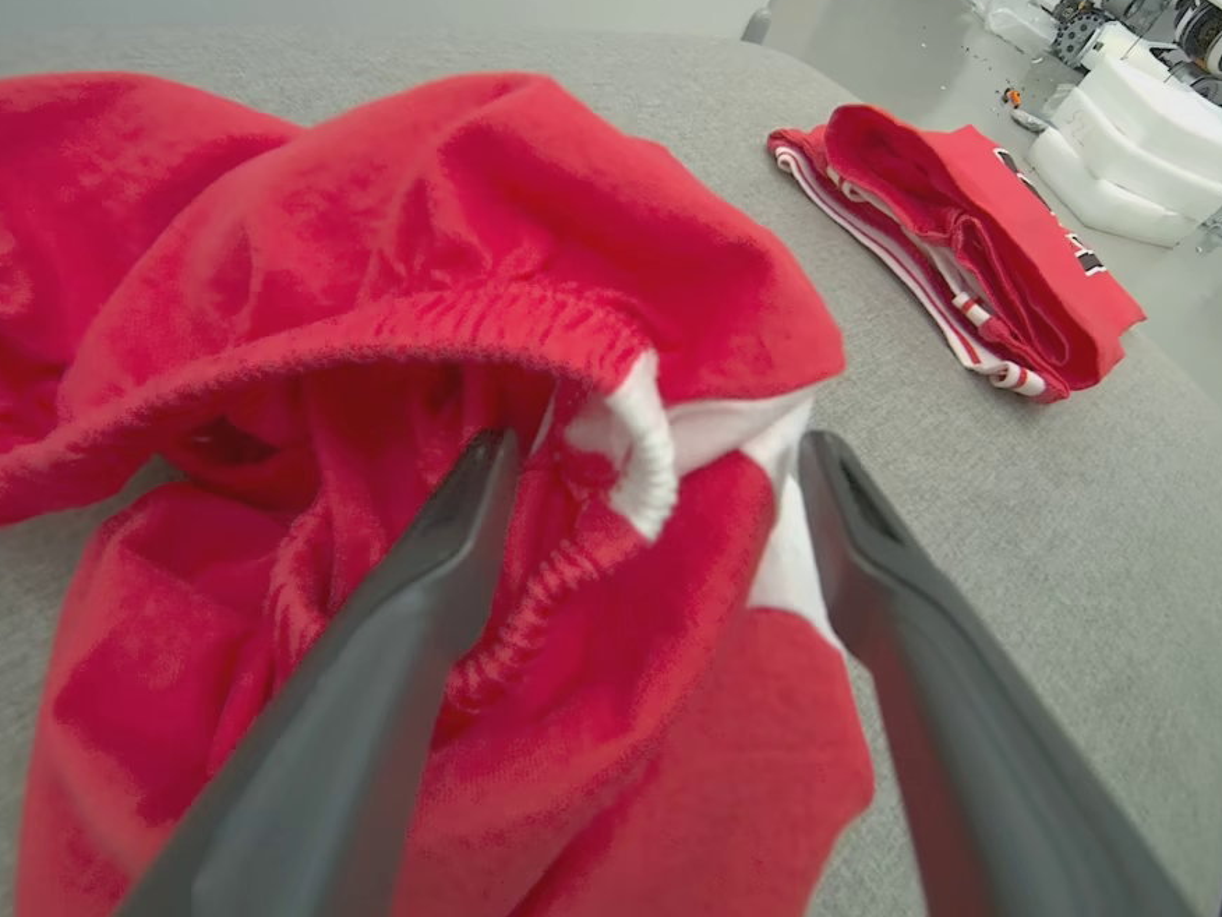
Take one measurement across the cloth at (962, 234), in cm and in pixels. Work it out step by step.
Physical span ≈ 16.2 cm
Edge pixels: (845, 106), (1098, 381)
Span in the image = √((1098 - 845)² + (381 - 106)²) = 374 px
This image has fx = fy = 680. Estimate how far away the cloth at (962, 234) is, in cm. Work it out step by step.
Distance = focal length · physical span / span in the image = 680 · 16.2 / 374 = 29.5 cm
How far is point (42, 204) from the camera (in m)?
0.12
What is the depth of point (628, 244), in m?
0.10
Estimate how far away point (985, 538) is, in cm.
23.5
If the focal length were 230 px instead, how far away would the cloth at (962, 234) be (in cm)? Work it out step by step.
Distance = focal length · physical span / span in the image = 230 · 16.2 / 374 = 10.0 cm
